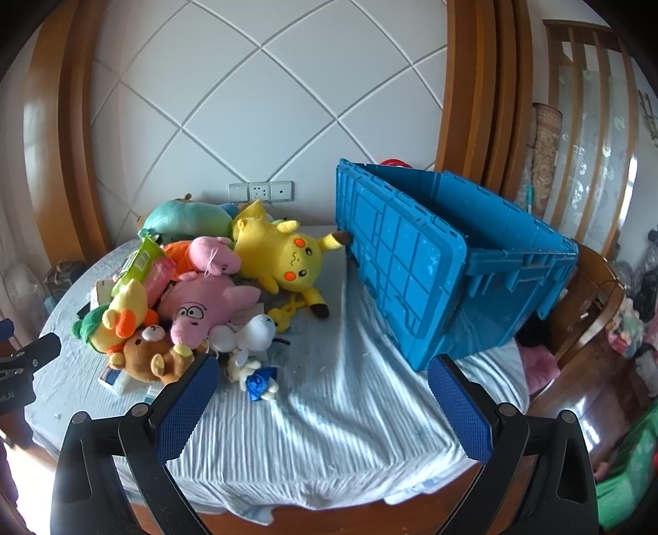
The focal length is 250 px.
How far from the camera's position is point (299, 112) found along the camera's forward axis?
79.4cm

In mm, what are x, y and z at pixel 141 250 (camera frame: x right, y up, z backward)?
(-375, 64, -421)

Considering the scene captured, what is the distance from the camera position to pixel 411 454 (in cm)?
32.8

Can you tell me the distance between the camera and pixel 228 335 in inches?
17.09

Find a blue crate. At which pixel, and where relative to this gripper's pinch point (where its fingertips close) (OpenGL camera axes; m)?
[443,262], offset (0.150, 0.060, -0.165)

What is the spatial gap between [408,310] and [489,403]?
0.331 metres

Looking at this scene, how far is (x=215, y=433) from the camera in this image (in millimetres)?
340

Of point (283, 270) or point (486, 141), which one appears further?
point (486, 141)

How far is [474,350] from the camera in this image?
0.478 meters

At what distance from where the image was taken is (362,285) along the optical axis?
702 mm

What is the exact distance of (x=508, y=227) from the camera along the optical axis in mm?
532

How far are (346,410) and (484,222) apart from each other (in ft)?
2.050

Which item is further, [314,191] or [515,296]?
[314,191]

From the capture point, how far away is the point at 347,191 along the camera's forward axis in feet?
2.074

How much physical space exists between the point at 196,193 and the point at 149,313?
667 mm

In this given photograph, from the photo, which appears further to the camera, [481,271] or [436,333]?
[436,333]

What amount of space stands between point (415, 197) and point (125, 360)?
937 millimetres

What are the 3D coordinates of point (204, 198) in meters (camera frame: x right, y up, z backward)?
(-0.484, 0.337, -0.912)
